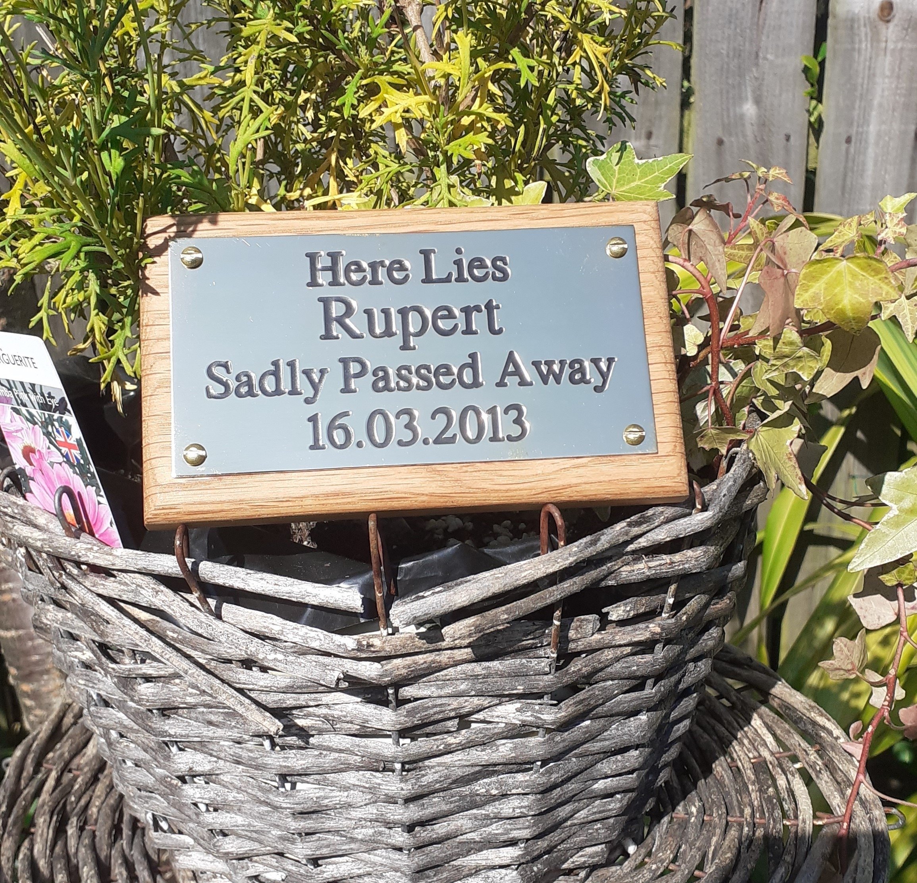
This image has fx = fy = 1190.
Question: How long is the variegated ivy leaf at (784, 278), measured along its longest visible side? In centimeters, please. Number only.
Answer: 4.0

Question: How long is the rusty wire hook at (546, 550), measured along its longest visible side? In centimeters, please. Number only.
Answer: 5.4

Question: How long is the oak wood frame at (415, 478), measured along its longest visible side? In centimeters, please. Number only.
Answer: 17.9

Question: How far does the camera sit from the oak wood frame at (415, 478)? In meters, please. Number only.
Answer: 0.398

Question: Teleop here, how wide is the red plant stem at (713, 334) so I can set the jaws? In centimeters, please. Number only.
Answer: 0.3

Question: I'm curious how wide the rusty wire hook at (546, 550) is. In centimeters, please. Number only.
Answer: 0.9

